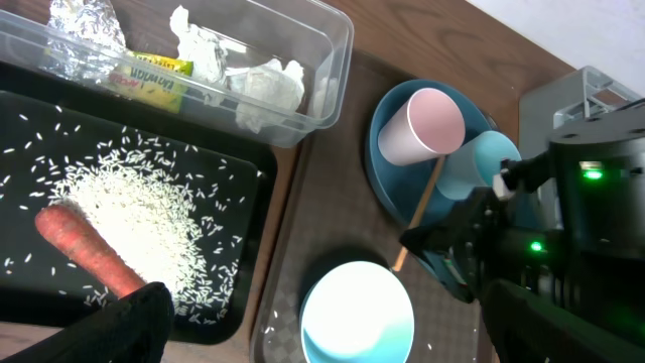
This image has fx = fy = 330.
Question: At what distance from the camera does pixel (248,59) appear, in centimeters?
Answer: approximately 37.9 cm

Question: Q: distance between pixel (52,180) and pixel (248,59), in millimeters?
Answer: approximately 226 mm

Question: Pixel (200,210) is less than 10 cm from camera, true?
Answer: no

